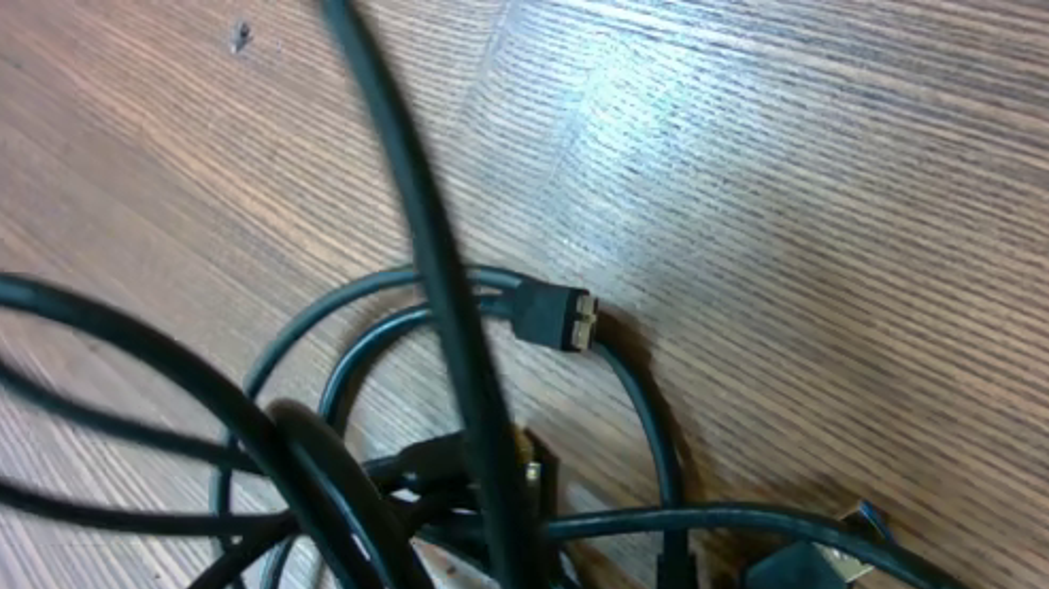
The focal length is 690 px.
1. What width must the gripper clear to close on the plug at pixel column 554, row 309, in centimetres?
1.4 centimetres
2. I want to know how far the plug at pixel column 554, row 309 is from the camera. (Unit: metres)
0.159 metres
